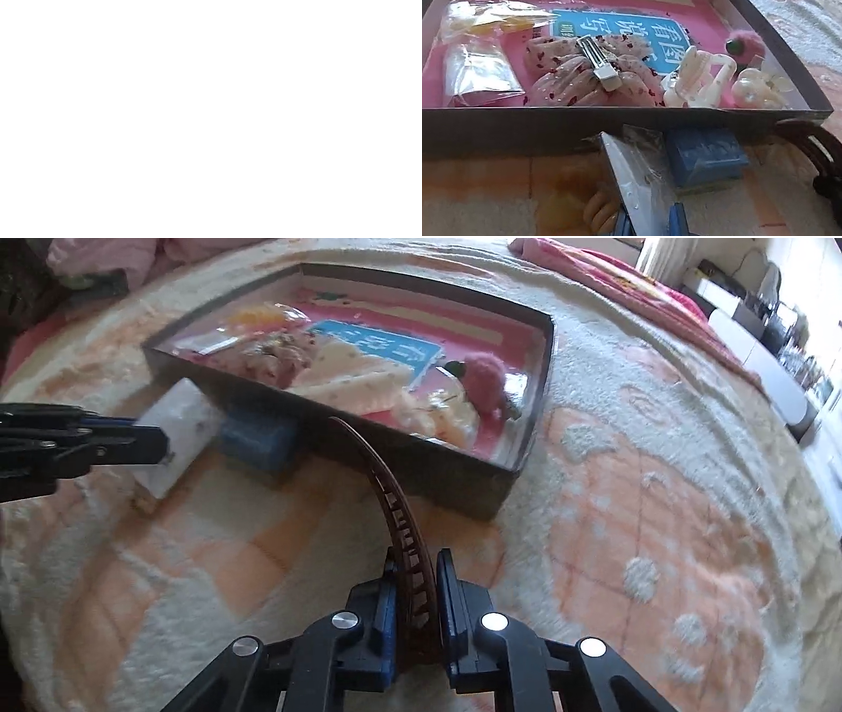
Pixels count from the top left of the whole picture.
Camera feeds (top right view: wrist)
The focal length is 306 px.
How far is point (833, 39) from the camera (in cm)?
42.1
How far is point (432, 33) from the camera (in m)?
0.173
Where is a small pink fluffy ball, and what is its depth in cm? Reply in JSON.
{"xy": [743, 44], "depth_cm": 24.3}
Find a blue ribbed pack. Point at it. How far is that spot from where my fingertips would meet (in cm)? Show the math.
Where the fingertips would meet: pixel (648, 220), depth ≈ 13.1 cm
Blue ribbed pack: pixel (707, 160), depth ≈ 15.7 cm
Forward = object depth - fingertip depth = 15.7 - 13.1 = 2.6 cm
Right of the fingertips ≈ 3.1 cm
Down from the fingertips ≈ -2.5 cm
Straight-line distance = sqrt(forward^2 + right^2 + down^2) = sqrt(2.6^2 + 3.1^2 + (-2.5)^2) = 4.8 cm
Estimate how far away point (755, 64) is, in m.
0.227
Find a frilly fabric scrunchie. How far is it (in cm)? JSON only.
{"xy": [570, 72], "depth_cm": 16.2}
